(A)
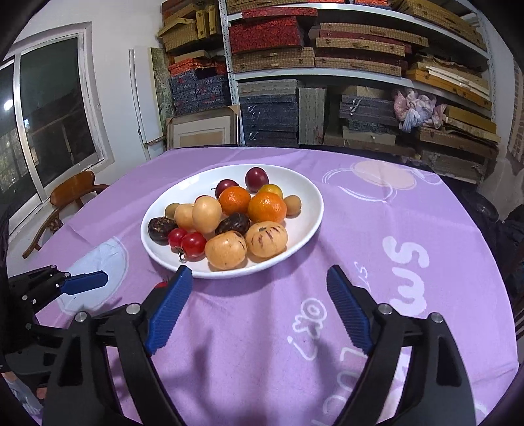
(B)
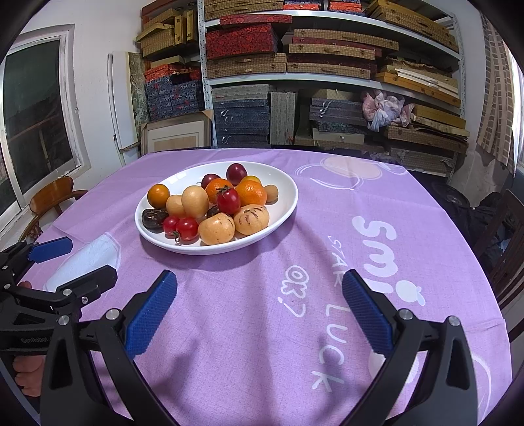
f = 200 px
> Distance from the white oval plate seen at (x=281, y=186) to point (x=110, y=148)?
I get 1476 millimeters.
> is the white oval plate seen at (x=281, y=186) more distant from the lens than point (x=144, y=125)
no
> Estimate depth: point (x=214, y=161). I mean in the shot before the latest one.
Somewhere near 529 millimeters.
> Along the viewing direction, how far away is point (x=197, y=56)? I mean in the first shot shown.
Roughly 1190 millimeters from the viewpoint.
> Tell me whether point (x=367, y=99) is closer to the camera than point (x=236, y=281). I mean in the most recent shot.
no
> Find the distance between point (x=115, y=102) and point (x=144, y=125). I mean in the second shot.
Estimated: 342 millimeters.
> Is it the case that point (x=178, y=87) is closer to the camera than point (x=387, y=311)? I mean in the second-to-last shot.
no
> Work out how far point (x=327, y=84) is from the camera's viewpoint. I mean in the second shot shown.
Around 1087 millimeters.
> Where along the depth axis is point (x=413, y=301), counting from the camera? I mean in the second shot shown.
I'd estimate 161 millimeters.
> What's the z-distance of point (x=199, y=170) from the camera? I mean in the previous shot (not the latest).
Maybe 488 millimeters.
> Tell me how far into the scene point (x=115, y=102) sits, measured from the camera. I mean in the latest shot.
About 1046 millimeters from the camera.
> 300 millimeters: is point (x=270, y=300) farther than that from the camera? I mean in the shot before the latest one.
no
